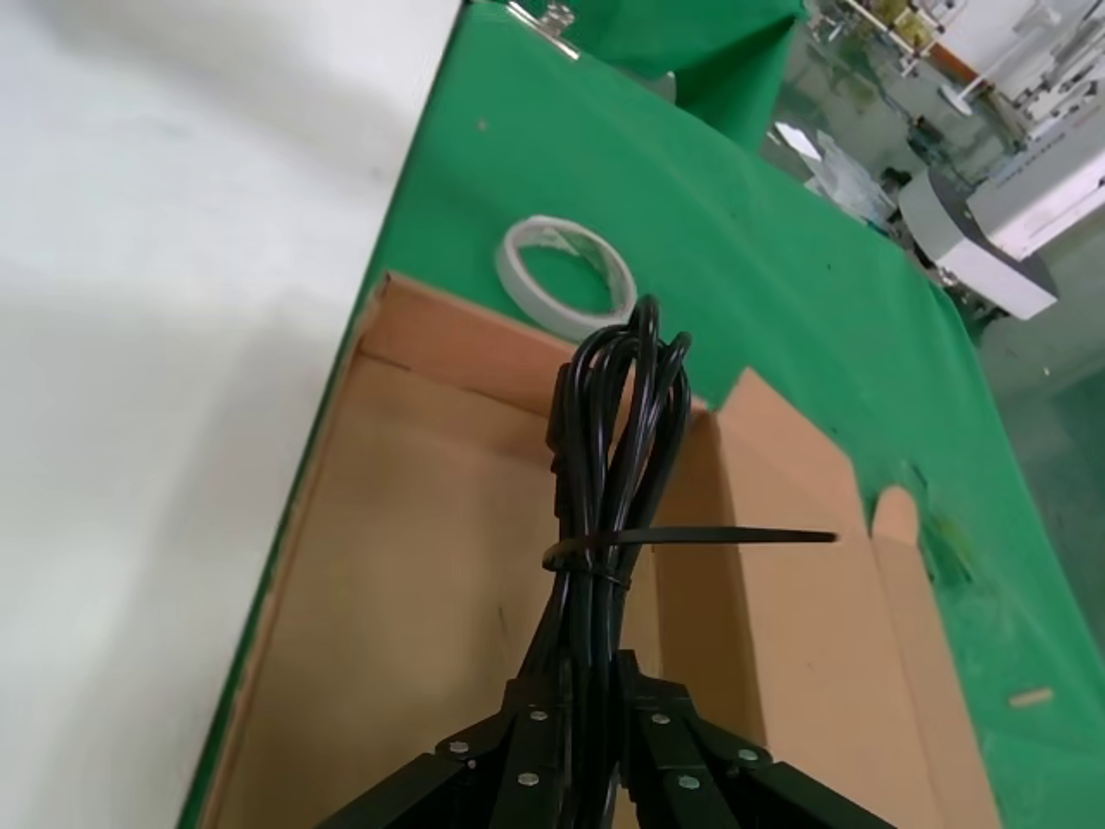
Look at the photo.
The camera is 0.254 metres above the tabletop.
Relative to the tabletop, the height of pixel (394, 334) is 0.019 metres.
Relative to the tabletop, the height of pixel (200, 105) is 0.000 metres.
